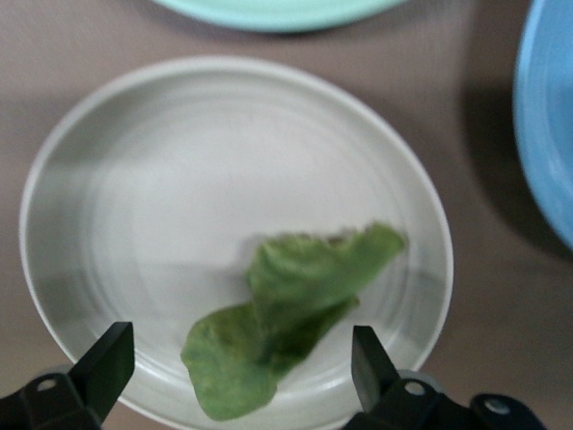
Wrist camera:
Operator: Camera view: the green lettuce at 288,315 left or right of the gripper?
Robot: right
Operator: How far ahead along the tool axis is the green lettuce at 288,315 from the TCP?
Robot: 0.007 meters
